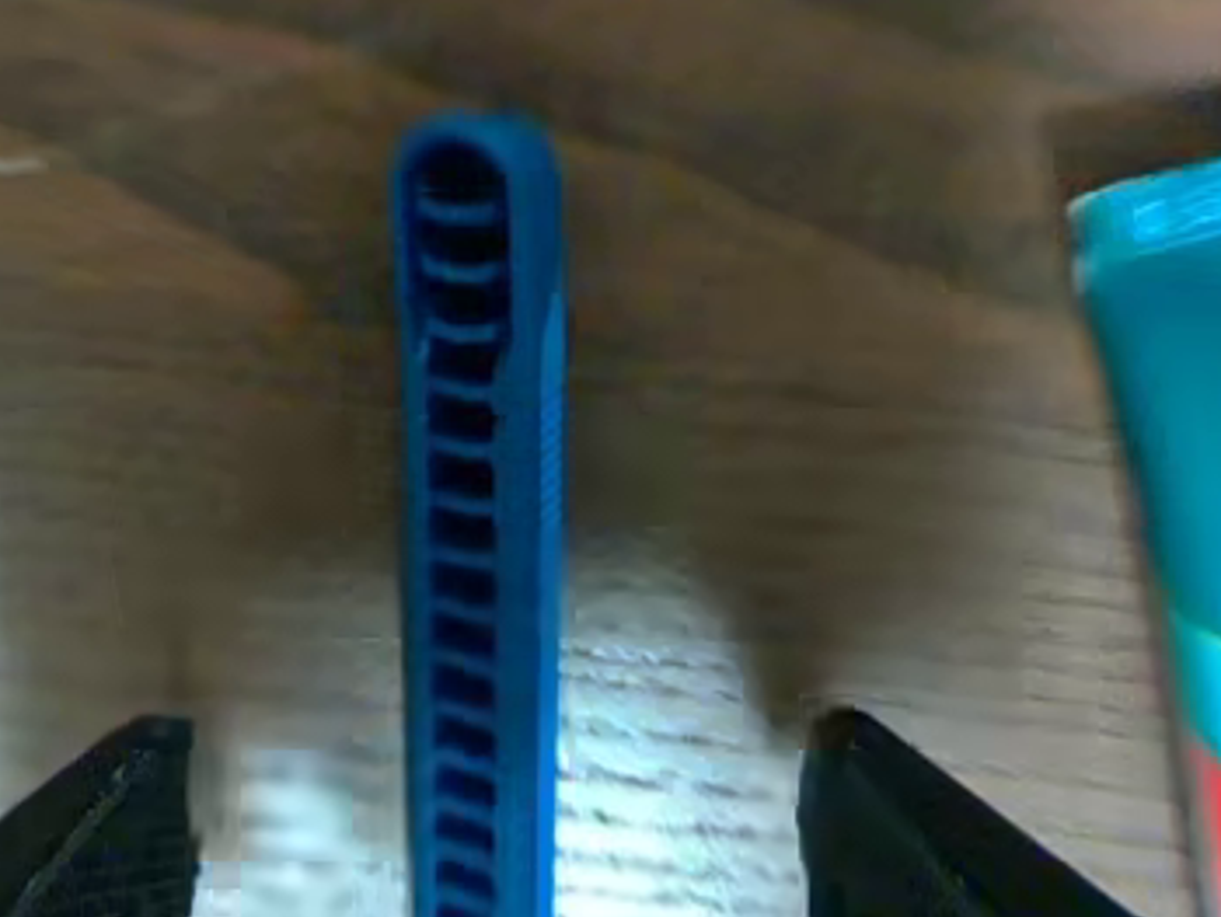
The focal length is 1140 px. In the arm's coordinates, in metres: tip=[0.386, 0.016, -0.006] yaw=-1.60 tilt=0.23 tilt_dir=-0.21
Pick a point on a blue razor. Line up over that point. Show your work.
Blue razor: at (479, 514)
Going straight down, the gripper lands at: (460, 774)
Gap right in the picture ≈ 0.002 m
Gap up in the picture ≈ 0.022 m
Picture right, in the arm's axes = (cos(yaw), sin(yaw)) = (cos(-1.60), sin(-1.60)) = (-0.029, -1.000)
Picture up, in the arm's axes = (-sin(yaw), cos(yaw)) = (1.000, -0.029)
Move = gap right × picture right + gap up × picture up = 0.002 × (-0.029, -1.000) + 0.022 × (1.000, -0.029) = (0.022, -0.003) m
Goal = tip + move = (0.386, 0.016) + (0.022, -0.003) = (0.408, 0.013) m
Length of the move = √(0.022² + (-0.003)²) = 0.022 m
Lined up already (within 0.02 m)? 0.022 ≥ 0.02, so no
